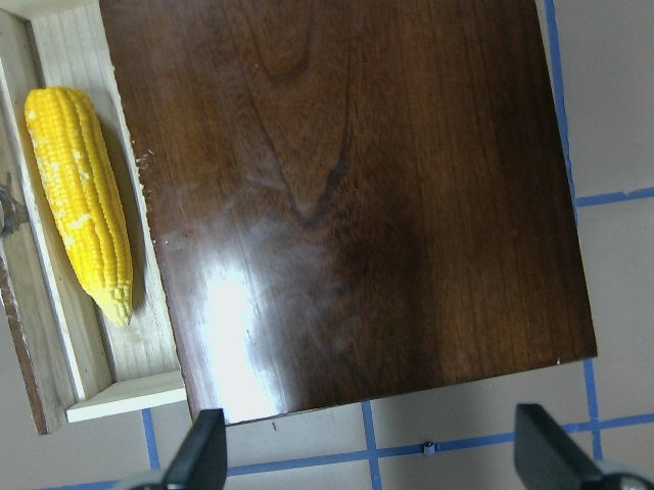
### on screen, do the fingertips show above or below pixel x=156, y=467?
In the photo, the fingertips are above pixel x=156, y=467.

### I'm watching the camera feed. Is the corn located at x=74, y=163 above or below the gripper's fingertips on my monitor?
In the picture, the corn located at x=74, y=163 is above the gripper's fingertips.

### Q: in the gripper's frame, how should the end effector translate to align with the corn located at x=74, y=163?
Correction is 202mm to the left and 97mm up.

